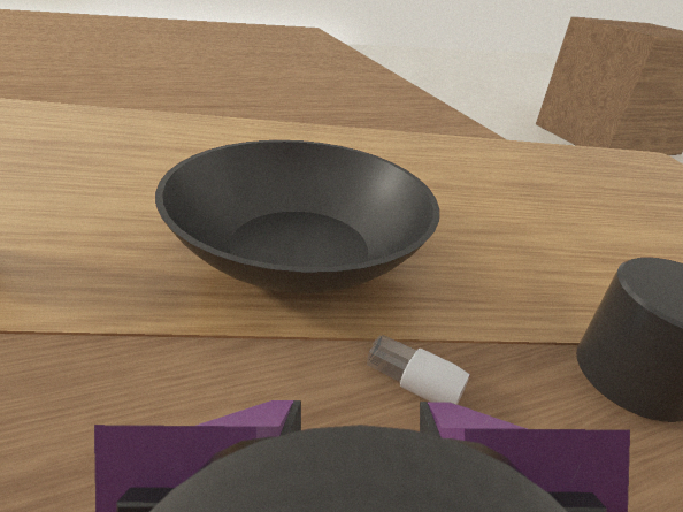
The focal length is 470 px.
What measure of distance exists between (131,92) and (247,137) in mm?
142

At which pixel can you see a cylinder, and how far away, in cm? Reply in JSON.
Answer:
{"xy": [665, 337], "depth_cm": 15.2}

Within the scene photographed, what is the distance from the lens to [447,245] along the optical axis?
10.10 inches

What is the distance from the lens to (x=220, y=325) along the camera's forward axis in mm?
189

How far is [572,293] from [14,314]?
24.3cm

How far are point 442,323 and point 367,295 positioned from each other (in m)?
0.036

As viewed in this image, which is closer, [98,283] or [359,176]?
[98,283]

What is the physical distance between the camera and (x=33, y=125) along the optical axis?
13.20 inches

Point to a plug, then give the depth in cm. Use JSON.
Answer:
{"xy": [419, 371], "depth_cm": 16.5}

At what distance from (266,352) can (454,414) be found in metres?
0.083

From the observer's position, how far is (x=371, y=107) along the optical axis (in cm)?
46.1

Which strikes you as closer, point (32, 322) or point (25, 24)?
point (32, 322)

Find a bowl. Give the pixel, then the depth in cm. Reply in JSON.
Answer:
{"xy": [297, 213], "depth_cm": 26.1}

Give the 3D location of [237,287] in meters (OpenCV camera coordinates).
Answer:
(-0.046, 0.014, 0.210)

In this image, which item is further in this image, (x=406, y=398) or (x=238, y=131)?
(x=238, y=131)

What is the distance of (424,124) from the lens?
1.421 ft

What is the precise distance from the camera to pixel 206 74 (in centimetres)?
49.8

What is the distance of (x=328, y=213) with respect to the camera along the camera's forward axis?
0.862ft

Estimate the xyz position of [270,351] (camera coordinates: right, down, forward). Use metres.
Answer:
(-0.027, 0.036, 0.182)

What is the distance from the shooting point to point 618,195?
1.112 ft
